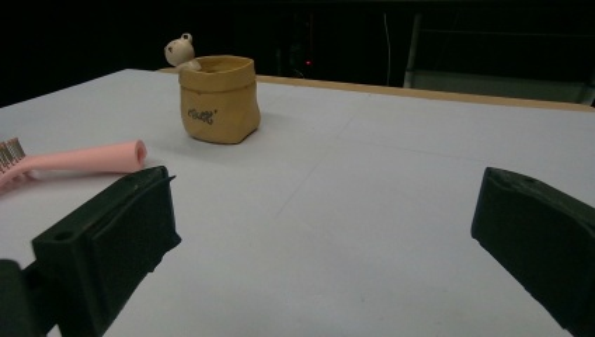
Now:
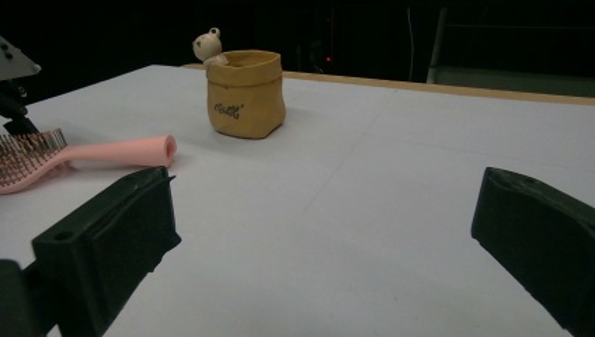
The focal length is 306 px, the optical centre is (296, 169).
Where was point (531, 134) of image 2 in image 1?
[495, 136]
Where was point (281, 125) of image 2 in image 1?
[256, 130]
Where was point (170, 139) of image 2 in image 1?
[140, 145]
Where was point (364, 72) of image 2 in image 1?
[343, 75]
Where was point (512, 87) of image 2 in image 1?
[484, 90]
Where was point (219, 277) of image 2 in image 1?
[189, 285]
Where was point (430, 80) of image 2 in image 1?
[406, 84]
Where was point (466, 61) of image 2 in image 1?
[441, 65]
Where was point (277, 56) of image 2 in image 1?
[250, 62]
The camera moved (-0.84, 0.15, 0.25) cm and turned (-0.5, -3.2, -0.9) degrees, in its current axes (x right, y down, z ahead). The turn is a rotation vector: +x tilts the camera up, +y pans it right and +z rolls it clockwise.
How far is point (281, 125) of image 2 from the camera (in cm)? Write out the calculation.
In image 1: (256, 130)
Lens distortion: small
Without the rotation = (256, 130) rotated by (0.5, 3.2, 0.9) degrees = (274, 127)
Disparity in x = 274 - 281 = -7 px, too small to triangulate
Depth by eye ≈ 34.6 cm
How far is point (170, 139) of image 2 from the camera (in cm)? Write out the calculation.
In image 1: (140, 145)
Lens distortion: small
Without the rotation = (140, 145) rotated by (0.5, 3.2, 0.9) degrees = (161, 141)
Disparity in x = 161 - 170 = -9 px, too small to triangulate
Depth by eye ≈ 27.9 cm
